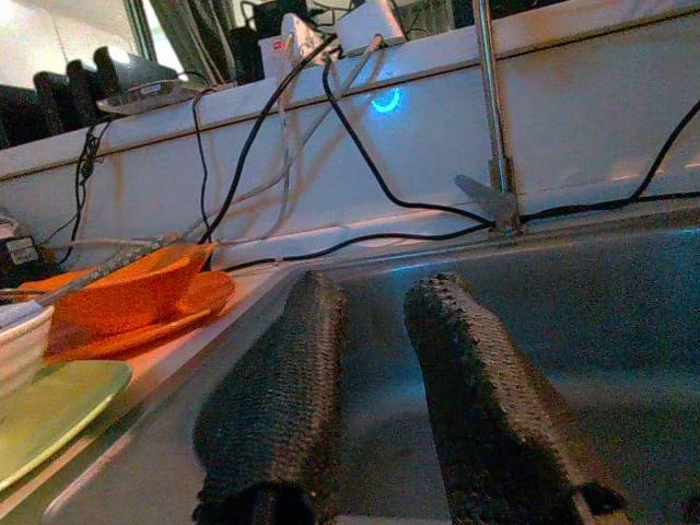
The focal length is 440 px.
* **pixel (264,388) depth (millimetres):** 63
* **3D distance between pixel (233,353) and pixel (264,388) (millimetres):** 277
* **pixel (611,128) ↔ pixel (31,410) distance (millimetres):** 559
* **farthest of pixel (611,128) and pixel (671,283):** pixel (611,128)
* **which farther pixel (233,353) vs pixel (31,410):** pixel (233,353)
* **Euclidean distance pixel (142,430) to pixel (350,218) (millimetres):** 383
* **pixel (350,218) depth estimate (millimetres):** 566
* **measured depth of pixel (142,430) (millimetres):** 227
